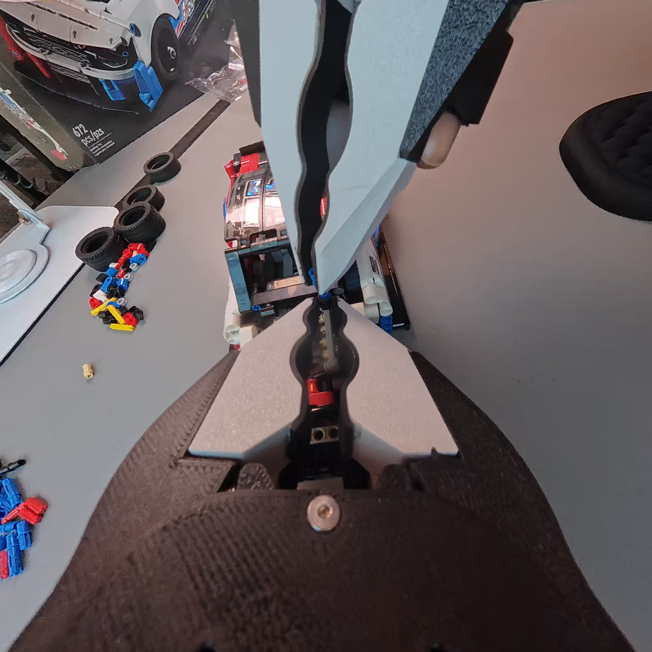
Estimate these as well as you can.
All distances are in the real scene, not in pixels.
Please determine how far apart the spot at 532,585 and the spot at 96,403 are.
10.4 in

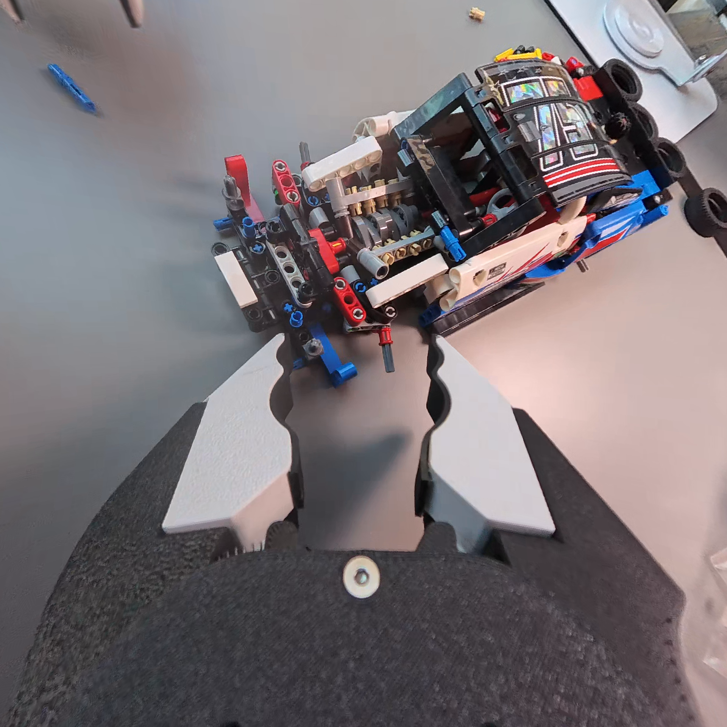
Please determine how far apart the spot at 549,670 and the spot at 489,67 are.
7.9 in

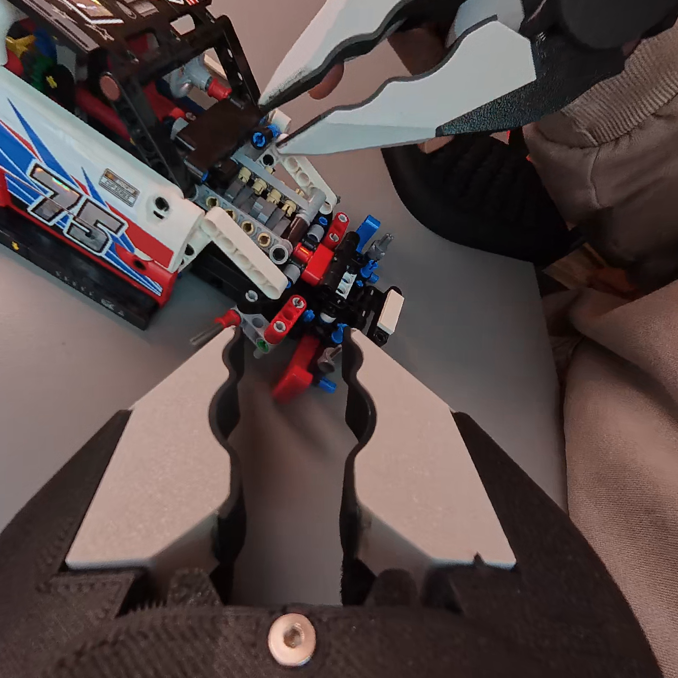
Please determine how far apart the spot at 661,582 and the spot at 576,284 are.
9.7 in

